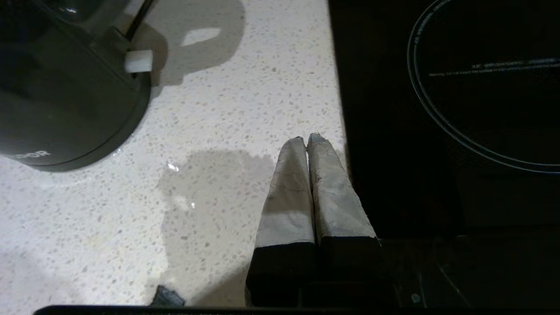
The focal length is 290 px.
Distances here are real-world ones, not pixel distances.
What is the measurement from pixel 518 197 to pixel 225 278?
226 millimetres

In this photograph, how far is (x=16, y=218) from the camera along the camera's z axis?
228mm

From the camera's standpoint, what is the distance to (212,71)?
0.268 meters

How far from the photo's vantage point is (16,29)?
148 millimetres

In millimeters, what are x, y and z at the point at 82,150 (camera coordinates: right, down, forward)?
(-157, -7, 225)

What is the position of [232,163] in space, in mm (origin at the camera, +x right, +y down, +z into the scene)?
(-39, 4, 237)

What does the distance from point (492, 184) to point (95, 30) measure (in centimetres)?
29.4

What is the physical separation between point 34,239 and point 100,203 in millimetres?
55

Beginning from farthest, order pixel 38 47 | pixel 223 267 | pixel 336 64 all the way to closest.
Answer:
pixel 336 64
pixel 223 267
pixel 38 47

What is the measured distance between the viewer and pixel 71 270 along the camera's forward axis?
8.40 inches

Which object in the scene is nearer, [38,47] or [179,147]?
[38,47]

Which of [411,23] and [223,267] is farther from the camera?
[411,23]

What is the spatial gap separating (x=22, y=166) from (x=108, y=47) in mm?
137

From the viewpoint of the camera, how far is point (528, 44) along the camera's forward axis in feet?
0.834

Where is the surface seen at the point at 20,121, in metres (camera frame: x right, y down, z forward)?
(-0.165, -0.024, 0.180)

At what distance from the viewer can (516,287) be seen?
19.2 cm

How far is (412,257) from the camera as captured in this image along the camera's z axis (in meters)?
0.202

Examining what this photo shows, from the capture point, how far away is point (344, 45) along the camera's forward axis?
26.4 cm

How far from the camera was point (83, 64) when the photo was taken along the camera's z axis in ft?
0.612

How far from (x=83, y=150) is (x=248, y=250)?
153mm

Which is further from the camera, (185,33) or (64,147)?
(185,33)

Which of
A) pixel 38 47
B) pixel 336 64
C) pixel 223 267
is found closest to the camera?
pixel 38 47

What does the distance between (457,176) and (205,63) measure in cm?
23.9
